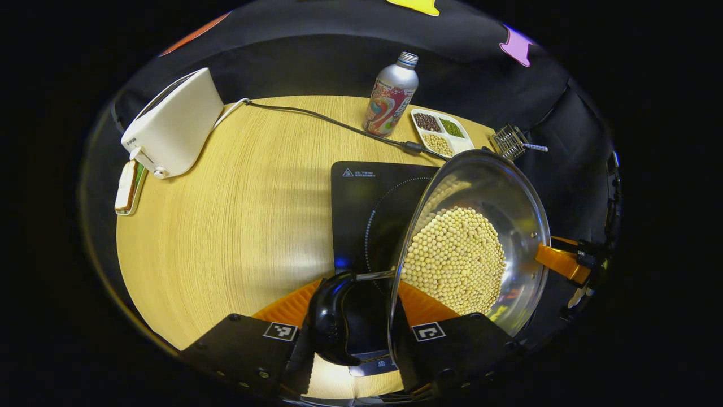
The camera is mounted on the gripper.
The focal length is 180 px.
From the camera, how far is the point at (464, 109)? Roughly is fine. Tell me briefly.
The camera sees the point at (464, 109) at a depth of 0.38m.
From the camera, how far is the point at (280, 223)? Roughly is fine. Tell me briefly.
The camera sees the point at (280, 223) at a depth of 0.21m.
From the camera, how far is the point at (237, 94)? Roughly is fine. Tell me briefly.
The camera sees the point at (237, 94) at a depth of 0.26m.
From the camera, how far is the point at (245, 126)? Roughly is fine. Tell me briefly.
The camera sees the point at (245, 126) at a depth of 0.25m.
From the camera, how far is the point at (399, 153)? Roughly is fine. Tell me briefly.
The camera sees the point at (399, 153) at a depth of 0.29m.
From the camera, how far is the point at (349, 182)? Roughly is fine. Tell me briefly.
The camera sees the point at (349, 182) at a depth of 0.20m.
